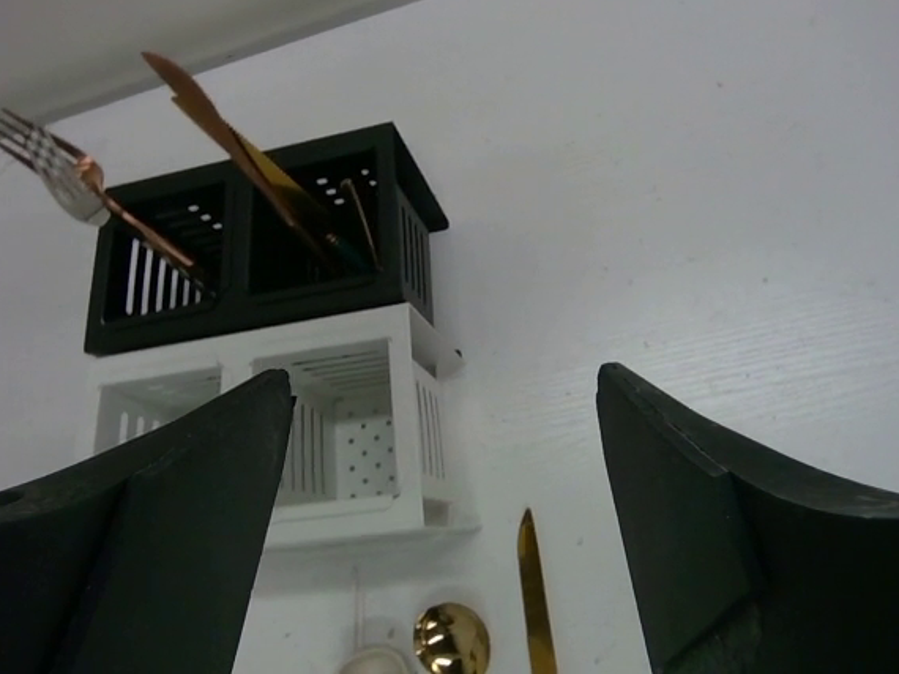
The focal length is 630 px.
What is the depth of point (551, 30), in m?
0.502
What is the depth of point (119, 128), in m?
0.578
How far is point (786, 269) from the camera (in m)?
0.398
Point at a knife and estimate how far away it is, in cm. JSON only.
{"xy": [530, 570], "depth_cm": 37.4}
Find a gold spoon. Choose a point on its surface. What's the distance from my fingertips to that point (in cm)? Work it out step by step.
Where the fingertips would meet: at (443, 380), depth ≈ 14.9 cm
Gold spoon: at (450, 633), depth ≈ 35.5 cm
Forward = object depth - fingertip depth = 35.5 - 14.9 = 20.6 cm
Right of the fingertips ≈ -0.3 cm
Down from the fingertips ≈ 17.2 cm
Total distance = sqrt(forward^2 + right^2 + down^2) = sqrt(20.6^2 + (-0.3)^2 + 17.2^2) = 26.8 cm
